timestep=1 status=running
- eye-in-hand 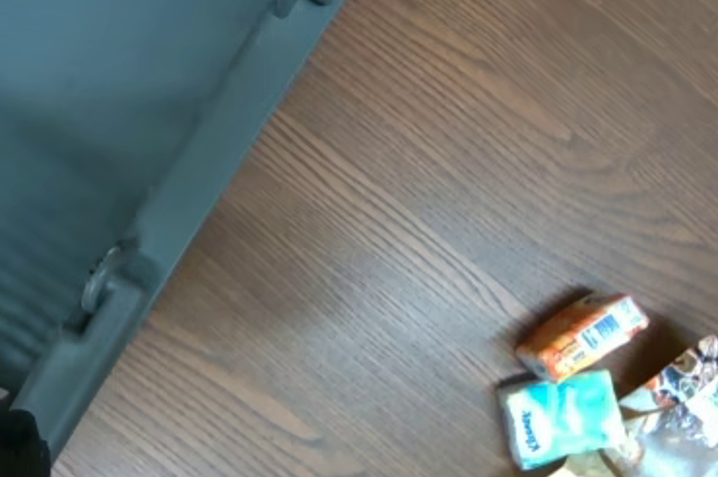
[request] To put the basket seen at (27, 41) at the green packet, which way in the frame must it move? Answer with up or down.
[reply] Down
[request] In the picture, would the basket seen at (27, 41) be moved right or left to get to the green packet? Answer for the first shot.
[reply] Right
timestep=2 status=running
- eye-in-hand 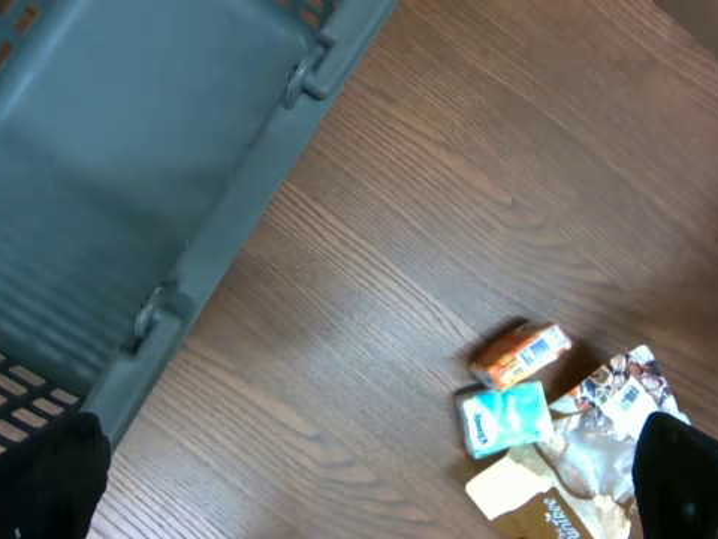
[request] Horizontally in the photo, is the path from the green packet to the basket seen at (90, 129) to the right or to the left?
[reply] Left
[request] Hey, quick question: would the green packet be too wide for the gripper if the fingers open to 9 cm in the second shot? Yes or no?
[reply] No
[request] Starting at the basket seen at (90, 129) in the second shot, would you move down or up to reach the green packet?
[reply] Down
